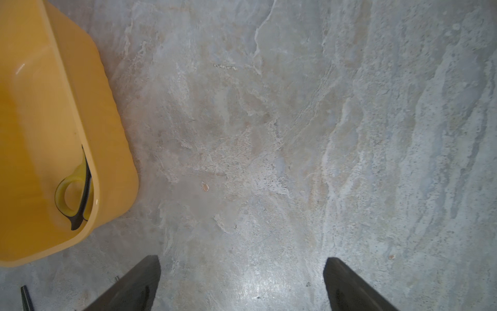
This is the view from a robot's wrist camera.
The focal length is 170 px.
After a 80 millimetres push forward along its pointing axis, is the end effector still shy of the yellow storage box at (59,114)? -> Yep
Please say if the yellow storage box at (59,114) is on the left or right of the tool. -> Left
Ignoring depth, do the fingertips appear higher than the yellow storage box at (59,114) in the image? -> Nope
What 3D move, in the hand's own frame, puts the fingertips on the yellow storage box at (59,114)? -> Left 248 millimetres / up 37 millimetres / forward 173 millimetres
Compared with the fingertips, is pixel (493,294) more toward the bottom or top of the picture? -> Bottom
